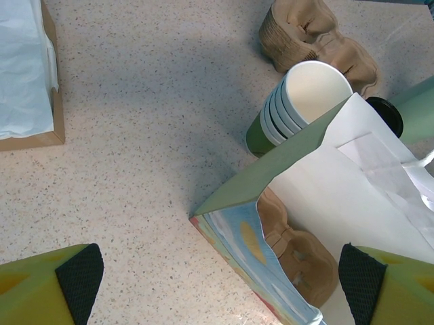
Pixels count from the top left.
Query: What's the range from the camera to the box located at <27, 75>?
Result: 12.9 inches
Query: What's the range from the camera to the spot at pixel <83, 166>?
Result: 14.9 inches
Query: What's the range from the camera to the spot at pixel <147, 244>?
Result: 14.6 inches
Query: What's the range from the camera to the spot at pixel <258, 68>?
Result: 19.5 inches
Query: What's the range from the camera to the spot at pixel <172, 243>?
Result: 15.0 inches
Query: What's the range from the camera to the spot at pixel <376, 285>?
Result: 2.9 inches
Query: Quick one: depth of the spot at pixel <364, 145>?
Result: 8.3 inches
